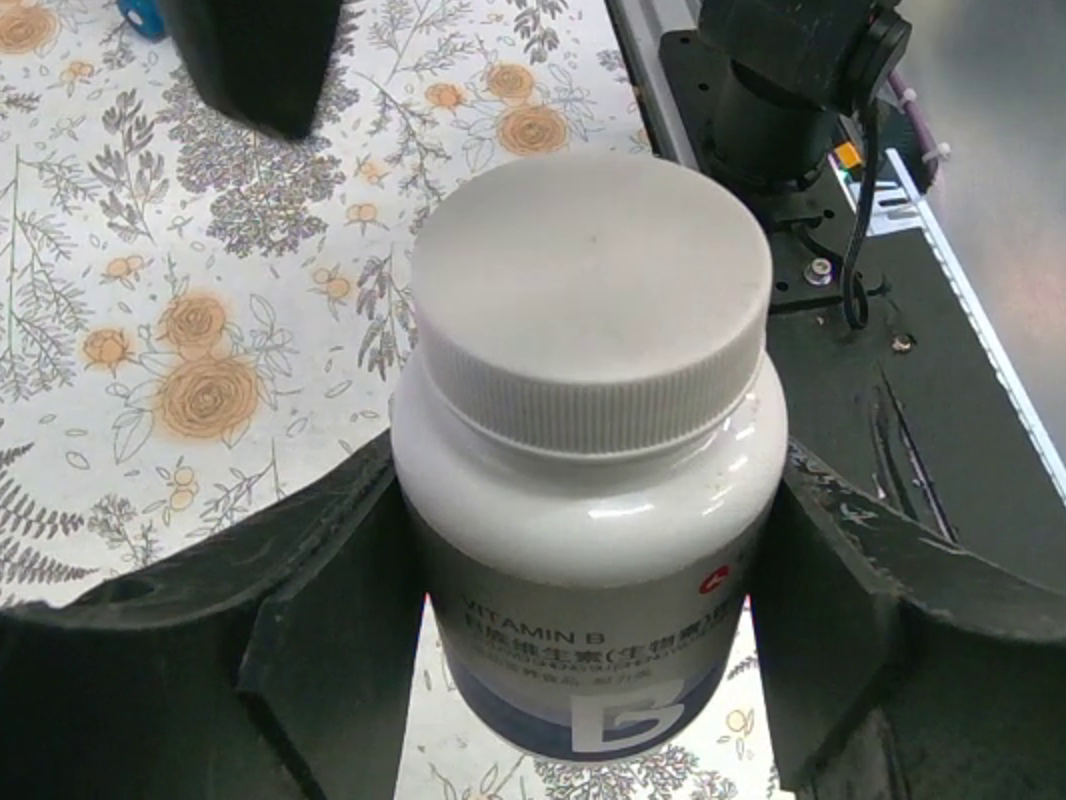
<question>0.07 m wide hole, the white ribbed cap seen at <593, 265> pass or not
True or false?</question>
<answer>true</answer>
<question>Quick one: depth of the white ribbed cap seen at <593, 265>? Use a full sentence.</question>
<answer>From the lens, the white ribbed cap seen at <593, 265> is about 0.090 m away.</answer>
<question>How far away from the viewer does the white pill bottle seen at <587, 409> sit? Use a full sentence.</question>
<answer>Relative to the camera, the white pill bottle seen at <587, 409> sits at a depth of 0.082 m.</answer>
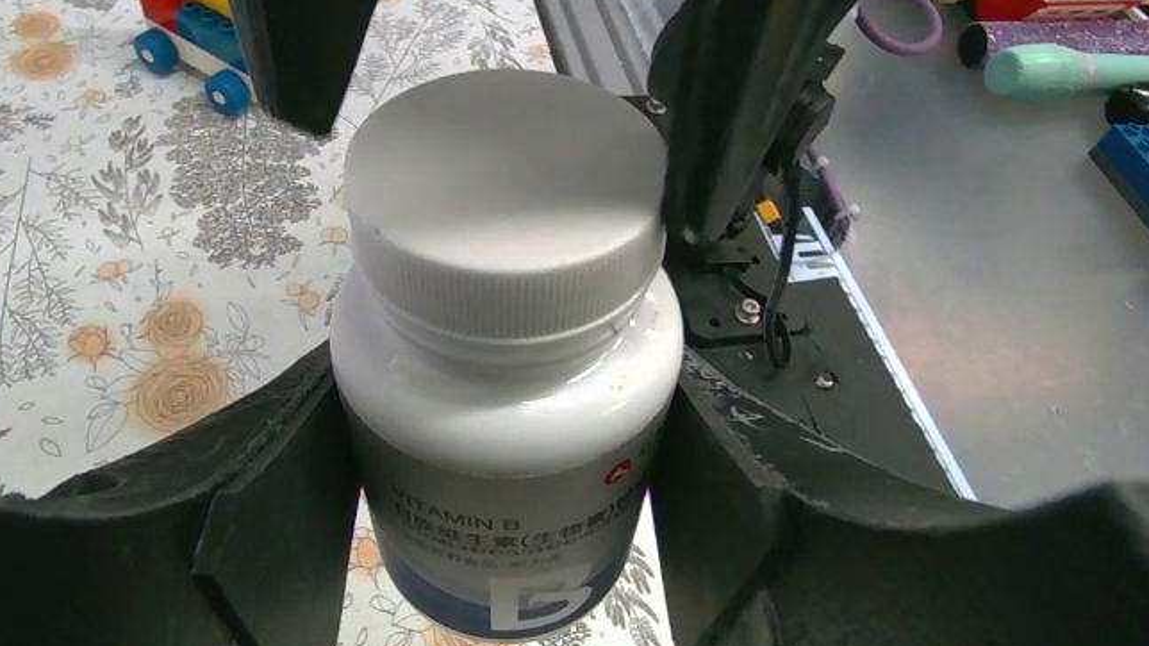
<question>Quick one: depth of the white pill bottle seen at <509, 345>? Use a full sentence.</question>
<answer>From the lens, the white pill bottle seen at <509, 345> is about 0.084 m away.</answer>
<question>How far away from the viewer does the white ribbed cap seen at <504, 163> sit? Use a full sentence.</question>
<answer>Relative to the camera, the white ribbed cap seen at <504, 163> sits at a depth of 0.090 m.</answer>
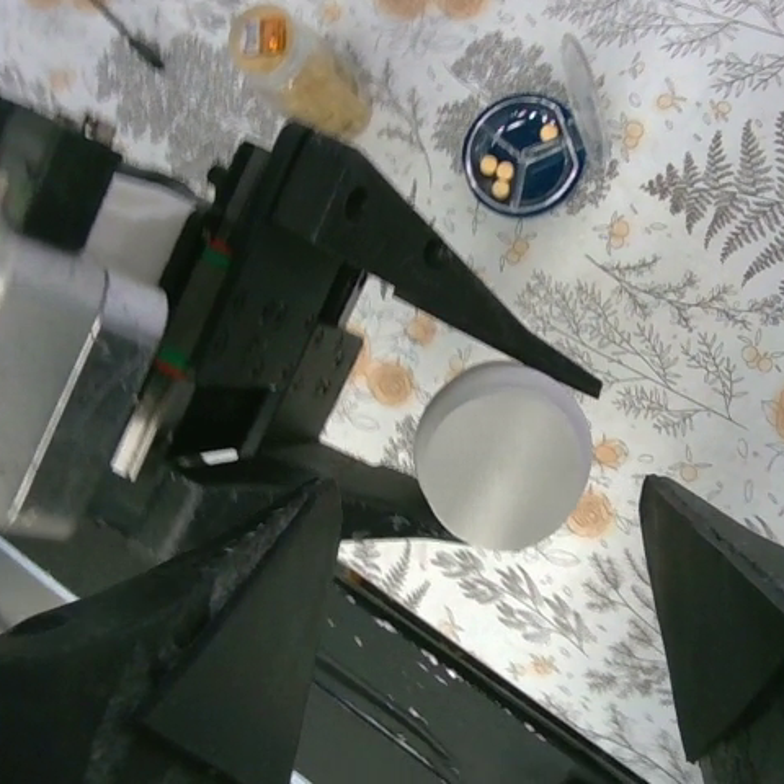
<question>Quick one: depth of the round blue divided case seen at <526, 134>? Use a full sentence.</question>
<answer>From the lens, the round blue divided case seen at <526, 134> is about 0.423 m away.</answer>
